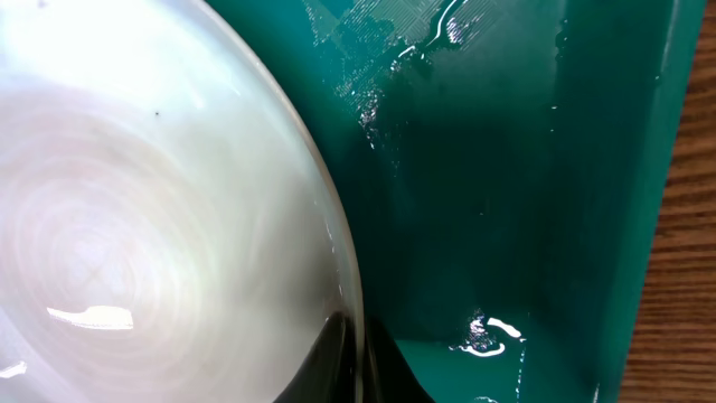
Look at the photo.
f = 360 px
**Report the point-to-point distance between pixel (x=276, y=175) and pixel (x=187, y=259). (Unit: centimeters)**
approx. 4.2 centimeters

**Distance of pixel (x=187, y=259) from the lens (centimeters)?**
approx. 11.1 centimeters

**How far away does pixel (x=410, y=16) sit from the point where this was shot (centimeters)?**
approx. 8.0 centimeters

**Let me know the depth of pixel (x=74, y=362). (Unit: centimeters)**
approx. 13.4 centimeters

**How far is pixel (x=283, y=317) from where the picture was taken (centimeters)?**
approx. 10.8 centimeters

